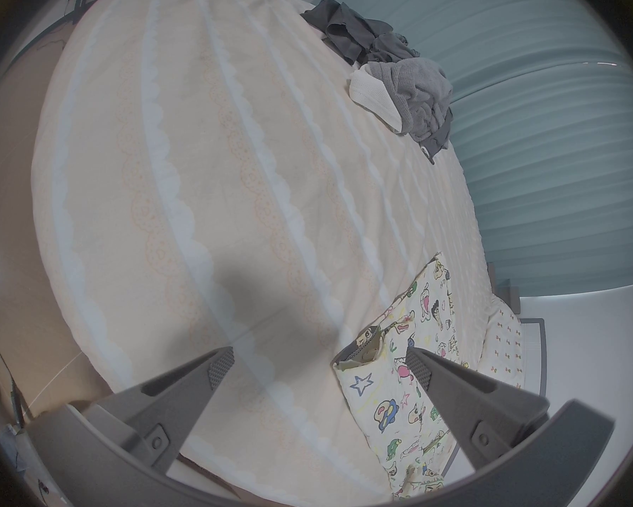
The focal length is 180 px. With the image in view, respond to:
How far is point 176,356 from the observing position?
3.32 inches

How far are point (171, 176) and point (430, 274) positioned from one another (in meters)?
0.363

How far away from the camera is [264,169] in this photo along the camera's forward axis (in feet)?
0.452

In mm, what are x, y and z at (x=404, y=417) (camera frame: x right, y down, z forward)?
(127, 234, 188)

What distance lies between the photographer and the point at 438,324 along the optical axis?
287 millimetres

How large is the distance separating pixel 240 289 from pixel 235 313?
0.016m

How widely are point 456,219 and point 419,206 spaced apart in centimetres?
33.1

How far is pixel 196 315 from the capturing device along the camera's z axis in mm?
96

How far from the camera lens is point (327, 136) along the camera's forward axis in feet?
0.623

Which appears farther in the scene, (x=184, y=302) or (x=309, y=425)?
(x=309, y=425)

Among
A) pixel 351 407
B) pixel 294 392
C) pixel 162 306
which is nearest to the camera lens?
pixel 162 306

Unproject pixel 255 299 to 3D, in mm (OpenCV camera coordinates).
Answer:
(-42, 31, 120)

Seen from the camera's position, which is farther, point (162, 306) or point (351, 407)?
point (351, 407)

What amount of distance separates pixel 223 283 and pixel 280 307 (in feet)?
0.145

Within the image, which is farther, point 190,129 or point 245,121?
point 245,121

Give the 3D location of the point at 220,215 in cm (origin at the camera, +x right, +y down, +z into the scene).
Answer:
(-6.4, -2.6, 11.3)

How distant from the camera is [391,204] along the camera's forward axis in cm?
24.8

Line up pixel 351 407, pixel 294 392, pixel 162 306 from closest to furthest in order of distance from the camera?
1. pixel 162 306
2. pixel 294 392
3. pixel 351 407

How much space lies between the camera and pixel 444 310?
32.7 cm

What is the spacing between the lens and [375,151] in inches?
9.73

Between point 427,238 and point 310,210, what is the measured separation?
262 millimetres

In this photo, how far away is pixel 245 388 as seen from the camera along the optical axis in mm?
104

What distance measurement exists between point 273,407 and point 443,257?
1.282 ft
